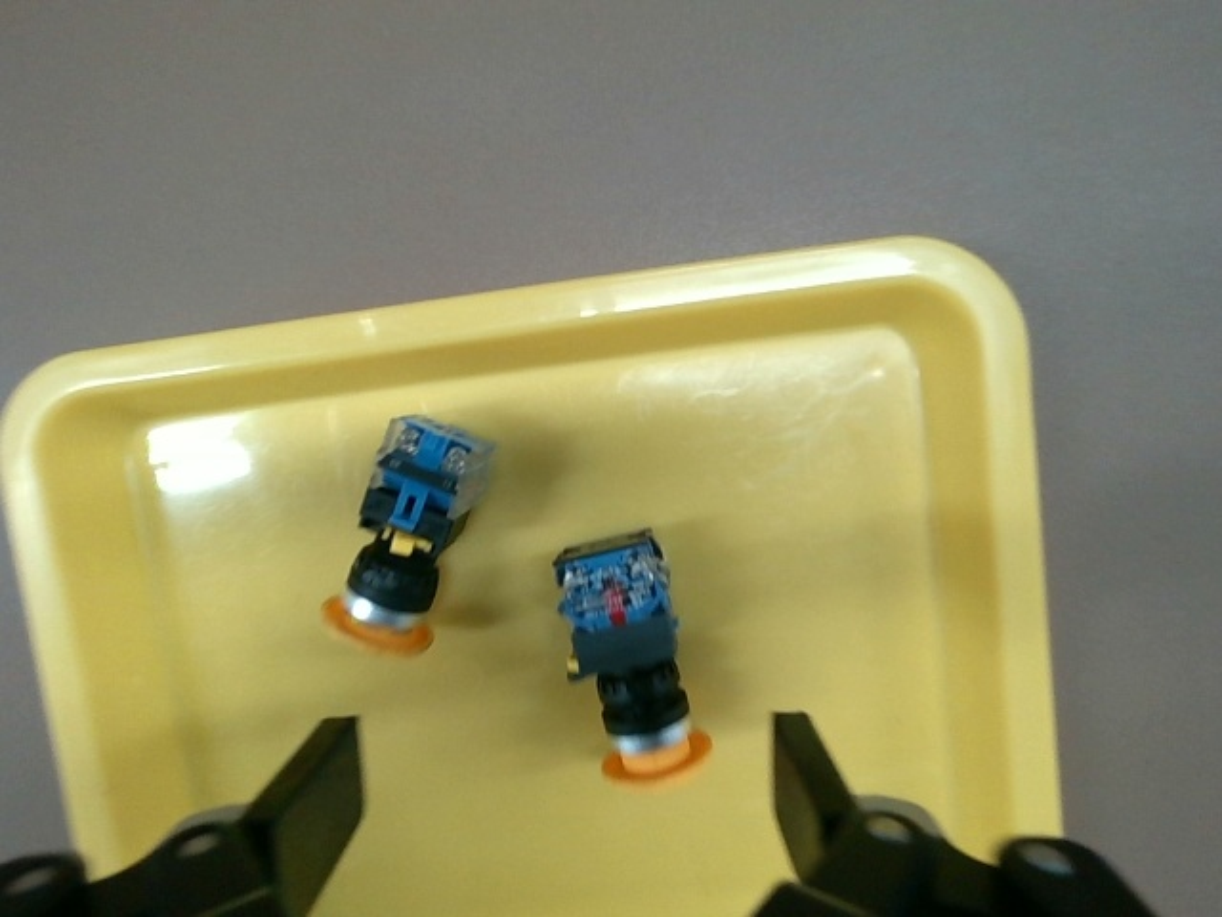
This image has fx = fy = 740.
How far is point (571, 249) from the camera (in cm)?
25.3
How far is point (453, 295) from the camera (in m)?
0.257
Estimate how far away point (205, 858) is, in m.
0.102
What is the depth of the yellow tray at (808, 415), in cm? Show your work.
True span ≈ 33.4 cm
Edges: (43, 679), (1040, 546)
Span in pixels = √((1040 − 43)² + (679 − 546)²) = 1006 px
Distance from the camera = focal length × true span ÷ span in pixels = 740 × 33.4 ÷ 1006 = 24.6 cm
